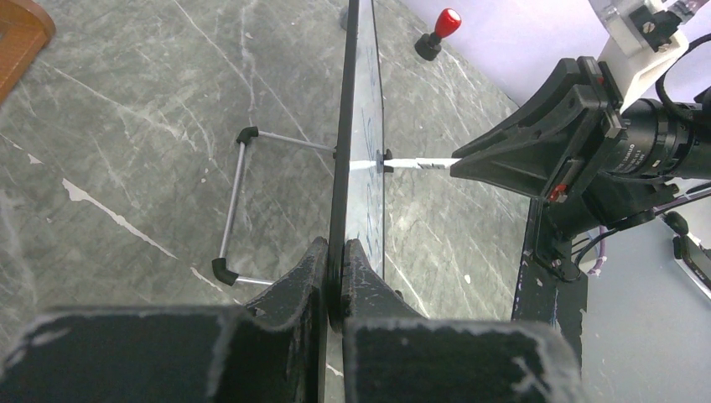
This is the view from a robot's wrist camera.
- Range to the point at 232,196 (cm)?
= 32.8
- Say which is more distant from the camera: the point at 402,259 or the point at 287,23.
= point at 287,23
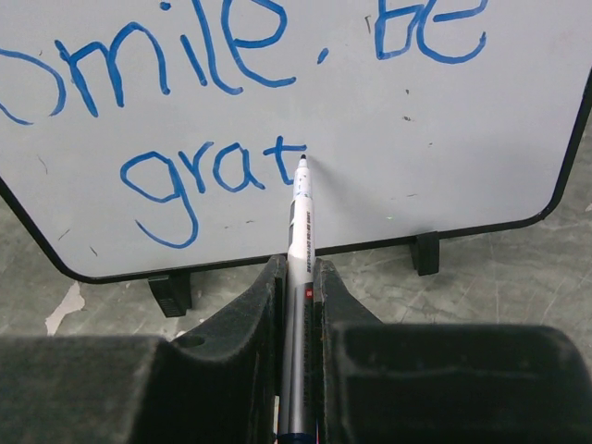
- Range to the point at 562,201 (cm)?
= 26.5
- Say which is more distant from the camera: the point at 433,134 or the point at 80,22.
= point at 433,134
